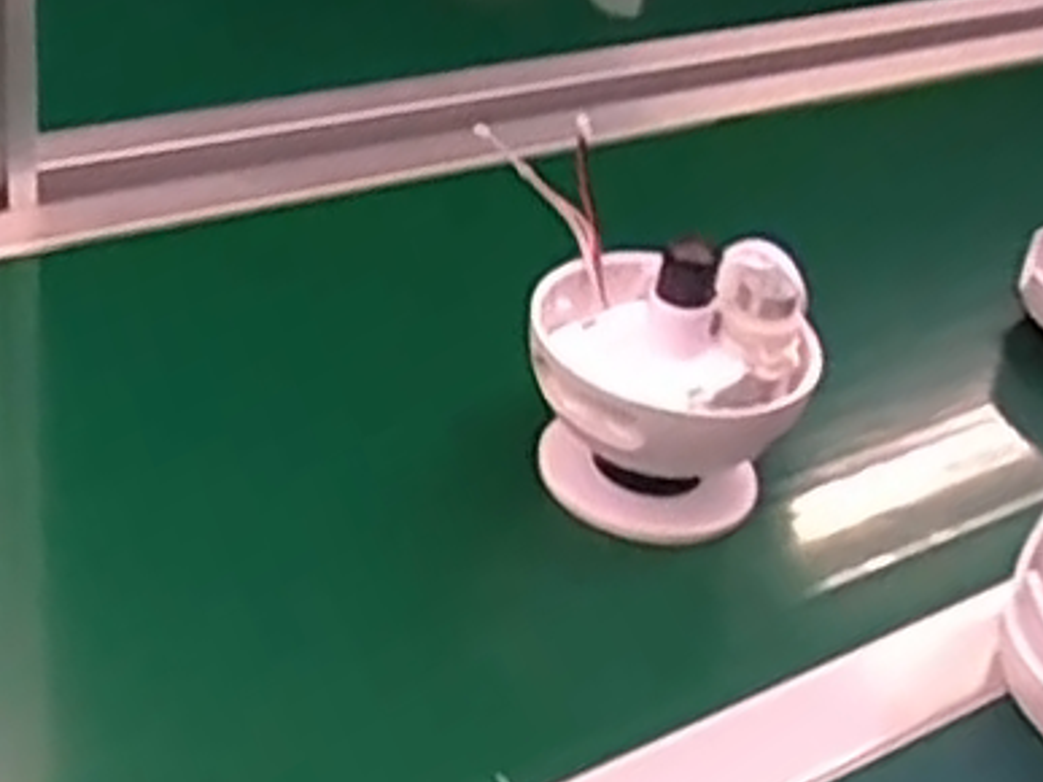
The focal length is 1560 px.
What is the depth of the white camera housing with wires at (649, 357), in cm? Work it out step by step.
Opposite edges: (585, 115), (585, 524)
Physical span ≈ 17.2 cm
Span in pixels = 524 − 115 = 409 px
Distance from the camera = focal length × physical span ÷ span in pixels = 1560 × 17.2 ÷ 409 = 65.6 cm
